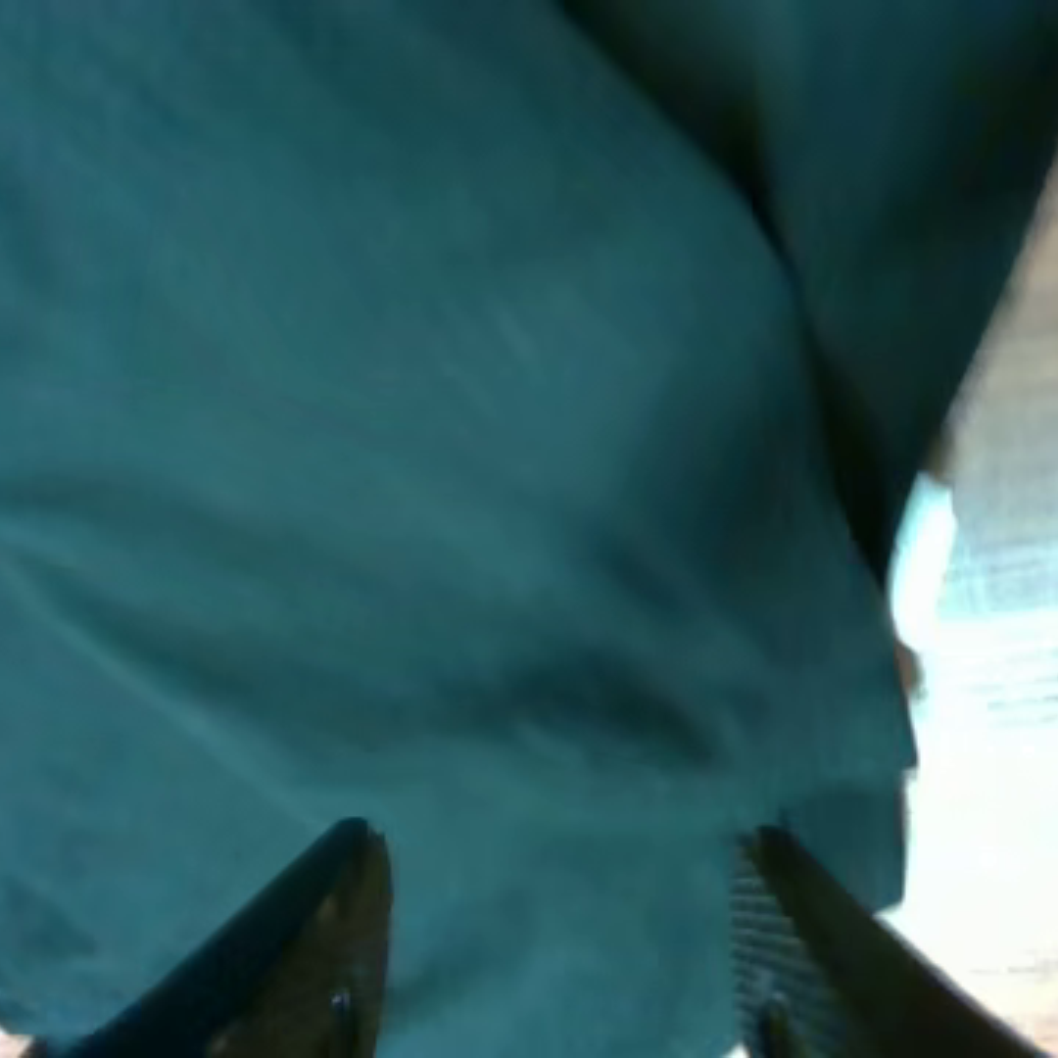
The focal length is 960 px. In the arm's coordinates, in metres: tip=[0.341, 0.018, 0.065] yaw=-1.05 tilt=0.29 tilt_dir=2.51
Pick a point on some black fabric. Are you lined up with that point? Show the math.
Black fabric: pixel (254, 357)
Where the gripper would land: (673, 520)
Gap right in the image ≈ -0.074 m
Gap up in the image ≈ 0.019 m
Image right, in the arm's axes = (cos(yaw), sin(yaw)) = (cos(-1.05), sin(-1.05)) = (0.498, -0.867)
Image up, in the arm's axes = (-sin(yaw), cos(yaw)) = (0.867, 0.498)
Move = gap right × image right + gap up × image up = -0.074 × (0.498, -0.867) + 0.019 × (0.867, 0.498) = (-0.020, 0.074) m
Target = tip + move = (0.341, 0.018) + (-0.020, 0.074) = (0.321, 0.092) m
Length of the move = √((-0.020)² + 0.074²) = 0.077 m
Lined up (within 0.02 m)? 0.077 ≥ 0.02, so no
